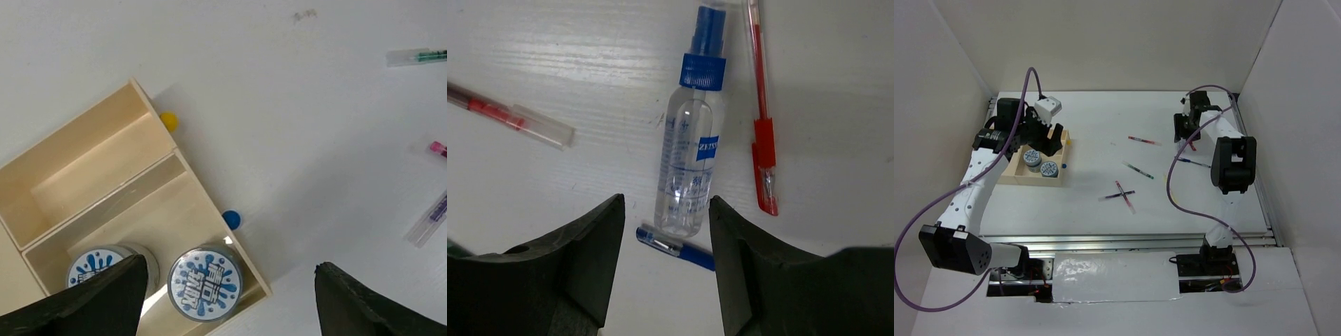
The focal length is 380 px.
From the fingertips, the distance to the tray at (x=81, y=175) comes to 11.8 inches.
